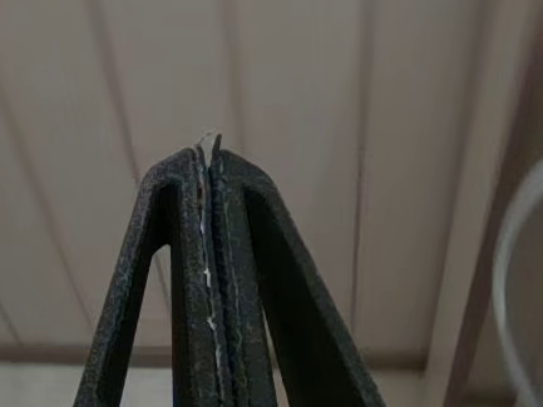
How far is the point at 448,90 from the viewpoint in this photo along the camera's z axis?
797 millimetres

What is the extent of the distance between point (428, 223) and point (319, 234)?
119 millimetres

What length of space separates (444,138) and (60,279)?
0.505m

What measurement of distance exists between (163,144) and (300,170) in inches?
5.78

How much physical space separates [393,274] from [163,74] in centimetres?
39.7

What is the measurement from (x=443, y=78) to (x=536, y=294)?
29.1cm

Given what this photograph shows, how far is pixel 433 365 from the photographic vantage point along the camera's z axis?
1.006 meters

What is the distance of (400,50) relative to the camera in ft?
2.506

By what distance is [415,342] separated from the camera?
3.686 ft

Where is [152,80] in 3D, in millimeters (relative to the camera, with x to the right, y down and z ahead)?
(-116, -119, 789)

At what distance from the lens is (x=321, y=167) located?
34.62 inches

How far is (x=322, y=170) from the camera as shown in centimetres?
88.2

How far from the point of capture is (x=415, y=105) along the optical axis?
0.813 meters

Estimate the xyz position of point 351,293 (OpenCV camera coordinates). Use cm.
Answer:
(9.5, 11.2, 104.6)

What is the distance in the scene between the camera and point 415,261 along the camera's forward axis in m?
0.993

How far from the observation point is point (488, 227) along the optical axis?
657 millimetres

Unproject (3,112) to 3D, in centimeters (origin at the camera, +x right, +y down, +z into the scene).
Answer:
(-27.7, -9.5, 81.7)
